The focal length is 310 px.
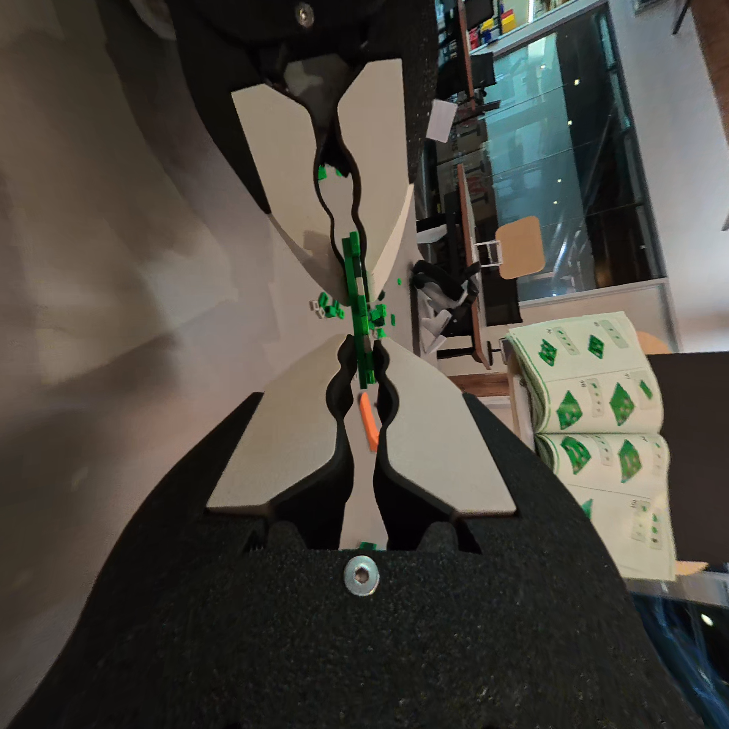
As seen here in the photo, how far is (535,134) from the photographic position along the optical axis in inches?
161.32

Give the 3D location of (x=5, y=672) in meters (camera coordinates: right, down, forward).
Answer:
(-0.110, 0.094, 0.094)

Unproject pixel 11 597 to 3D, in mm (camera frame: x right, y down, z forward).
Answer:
(-111, 73, 96)

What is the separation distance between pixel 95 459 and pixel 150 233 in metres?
0.104

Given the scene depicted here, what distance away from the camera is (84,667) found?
0.141 feet

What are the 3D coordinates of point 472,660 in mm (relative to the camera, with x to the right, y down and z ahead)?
(15, 40, 41)

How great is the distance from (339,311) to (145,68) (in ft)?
0.646

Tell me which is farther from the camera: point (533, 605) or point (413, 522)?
point (413, 522)

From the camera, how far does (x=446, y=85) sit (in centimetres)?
285.8

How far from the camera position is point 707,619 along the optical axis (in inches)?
134.42

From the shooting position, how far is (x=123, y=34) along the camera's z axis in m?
0.145

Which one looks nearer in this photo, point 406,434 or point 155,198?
point 406,434

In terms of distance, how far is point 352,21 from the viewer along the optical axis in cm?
10.4

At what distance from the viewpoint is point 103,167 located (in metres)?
0.132

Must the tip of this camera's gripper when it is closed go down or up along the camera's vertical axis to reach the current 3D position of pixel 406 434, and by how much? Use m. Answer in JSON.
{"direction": "down", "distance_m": 0.028}

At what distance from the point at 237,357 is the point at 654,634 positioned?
254.54 inches

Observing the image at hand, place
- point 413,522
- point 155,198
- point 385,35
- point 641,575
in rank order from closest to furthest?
point 413,522, point 385,35, point 155,198, point 641,575

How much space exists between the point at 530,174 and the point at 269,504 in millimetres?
5265

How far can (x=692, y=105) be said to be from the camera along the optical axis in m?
3.200

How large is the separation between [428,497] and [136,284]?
15.3 centimetres

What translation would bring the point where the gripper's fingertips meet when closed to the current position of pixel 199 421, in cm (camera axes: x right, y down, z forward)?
(-8.6, 3.9, 1.6)

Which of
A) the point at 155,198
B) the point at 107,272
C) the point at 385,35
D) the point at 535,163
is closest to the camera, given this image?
the point at 385,35

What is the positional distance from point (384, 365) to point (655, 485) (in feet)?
1.759

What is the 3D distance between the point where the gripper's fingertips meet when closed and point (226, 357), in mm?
89

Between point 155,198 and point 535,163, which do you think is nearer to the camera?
point 155,198

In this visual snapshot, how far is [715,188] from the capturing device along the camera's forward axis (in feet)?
9.970

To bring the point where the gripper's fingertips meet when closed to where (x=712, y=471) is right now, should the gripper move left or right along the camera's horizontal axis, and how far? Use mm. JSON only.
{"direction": "right", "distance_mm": 484}
